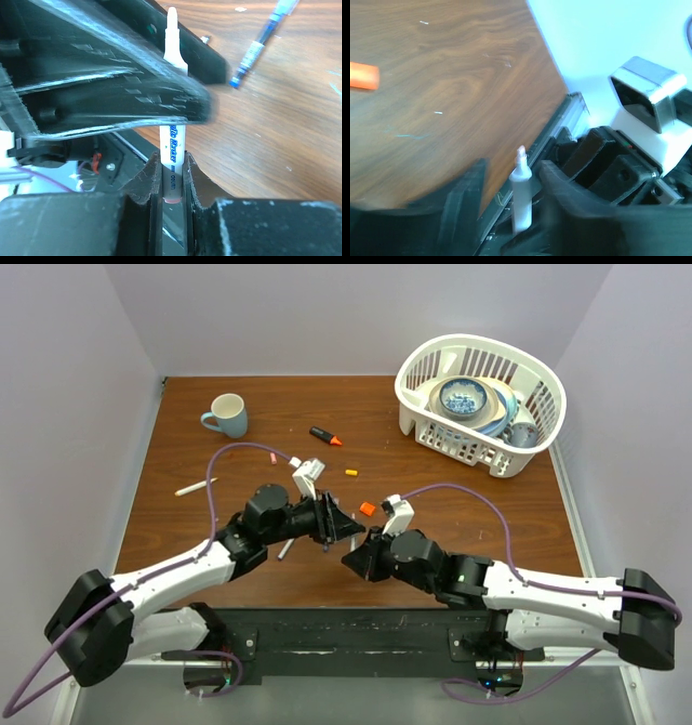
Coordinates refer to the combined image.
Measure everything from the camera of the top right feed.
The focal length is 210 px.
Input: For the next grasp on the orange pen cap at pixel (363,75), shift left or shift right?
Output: left
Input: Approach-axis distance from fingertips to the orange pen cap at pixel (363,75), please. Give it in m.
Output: 0.113
